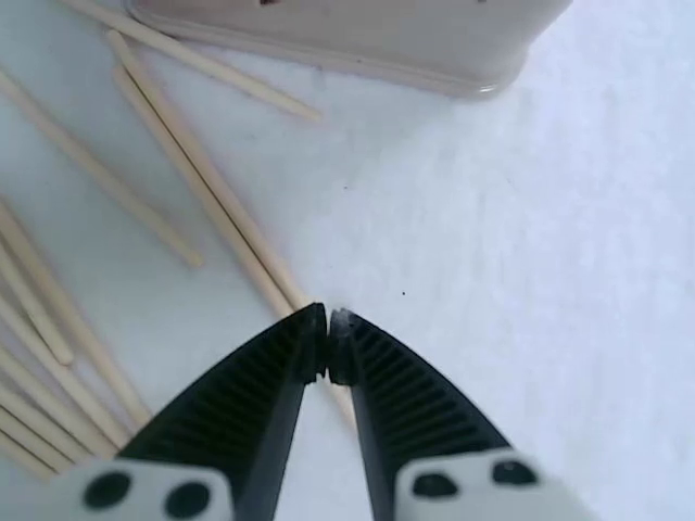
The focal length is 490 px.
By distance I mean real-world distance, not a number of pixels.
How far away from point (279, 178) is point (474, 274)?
0.079 meters

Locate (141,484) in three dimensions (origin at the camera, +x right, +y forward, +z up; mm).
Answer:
(-30, 74, -35)

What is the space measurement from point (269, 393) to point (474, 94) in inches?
5.16

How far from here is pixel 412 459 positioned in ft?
0.280

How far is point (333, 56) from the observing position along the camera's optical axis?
0.175 m

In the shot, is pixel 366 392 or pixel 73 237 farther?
pixel 73 237

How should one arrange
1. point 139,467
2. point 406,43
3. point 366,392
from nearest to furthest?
point 139,467 < point 366,392 < point 406,43

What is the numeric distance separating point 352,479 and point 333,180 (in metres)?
0.108

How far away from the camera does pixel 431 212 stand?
0.179m

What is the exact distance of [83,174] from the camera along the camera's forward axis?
18.2 centimetres

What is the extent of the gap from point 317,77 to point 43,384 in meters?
0.150

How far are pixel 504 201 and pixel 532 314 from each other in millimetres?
42

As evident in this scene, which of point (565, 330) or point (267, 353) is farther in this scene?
point (565, 330)

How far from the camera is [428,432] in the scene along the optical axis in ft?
0.300

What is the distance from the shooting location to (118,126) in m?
0.182

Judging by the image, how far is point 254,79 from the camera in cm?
18.0

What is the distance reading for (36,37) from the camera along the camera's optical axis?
0.183 metres

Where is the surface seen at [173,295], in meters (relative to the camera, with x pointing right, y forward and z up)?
(-0.062, 0.180, -0.015)

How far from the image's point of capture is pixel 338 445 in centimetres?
17.9

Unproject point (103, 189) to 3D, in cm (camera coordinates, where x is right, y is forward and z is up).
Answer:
(-8.7, 18.1, 2.4)

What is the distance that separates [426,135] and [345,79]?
0.117 ft

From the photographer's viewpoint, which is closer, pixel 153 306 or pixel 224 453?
pixel 224 453

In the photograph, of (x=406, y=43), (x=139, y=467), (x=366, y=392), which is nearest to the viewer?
(x=139, y=467)
